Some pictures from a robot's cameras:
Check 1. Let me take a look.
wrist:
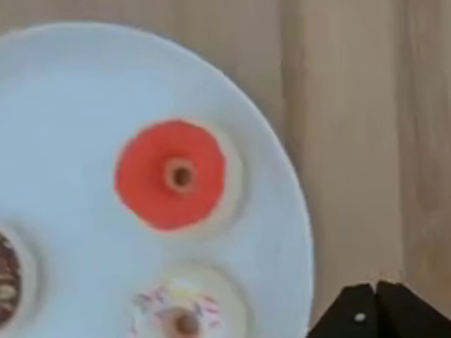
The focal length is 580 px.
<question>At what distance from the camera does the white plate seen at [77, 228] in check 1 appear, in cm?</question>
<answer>~26.6 centimeters</answer>
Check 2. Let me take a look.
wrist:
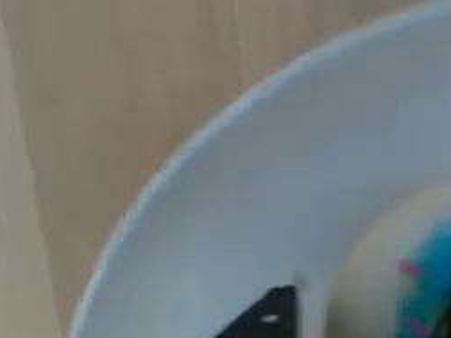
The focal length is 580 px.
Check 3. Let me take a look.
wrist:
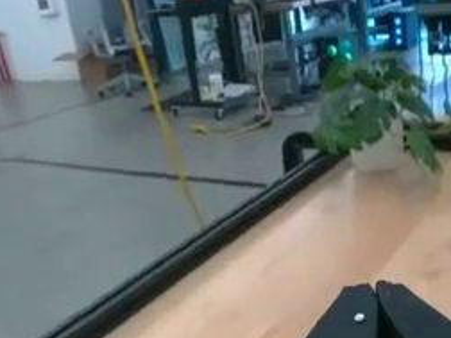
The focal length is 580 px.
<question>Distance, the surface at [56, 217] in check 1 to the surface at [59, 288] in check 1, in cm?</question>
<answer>~3.1 centimeters</answer>
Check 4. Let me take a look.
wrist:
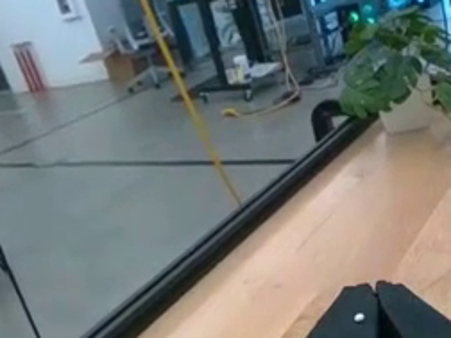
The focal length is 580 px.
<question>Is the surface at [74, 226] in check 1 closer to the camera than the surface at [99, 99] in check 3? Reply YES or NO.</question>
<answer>YES</answer>
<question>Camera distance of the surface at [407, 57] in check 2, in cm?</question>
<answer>~10.1 centimeters</answer>
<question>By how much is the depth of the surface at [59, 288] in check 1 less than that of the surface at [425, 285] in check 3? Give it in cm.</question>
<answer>16.5 centimeters</answer>
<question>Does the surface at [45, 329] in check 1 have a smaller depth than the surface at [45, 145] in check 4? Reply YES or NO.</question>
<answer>YES</answer>
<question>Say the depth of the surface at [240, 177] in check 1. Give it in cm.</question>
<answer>~24.0 centimeters</answer>
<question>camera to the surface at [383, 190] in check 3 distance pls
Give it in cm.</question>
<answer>~63.1 centimeters</answer>
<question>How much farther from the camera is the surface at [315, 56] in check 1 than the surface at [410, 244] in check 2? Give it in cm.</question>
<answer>14.8 centimeters</answer>
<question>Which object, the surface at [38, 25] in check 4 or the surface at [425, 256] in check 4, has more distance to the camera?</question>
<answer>the surface at [38, 25] in check 4</answer>
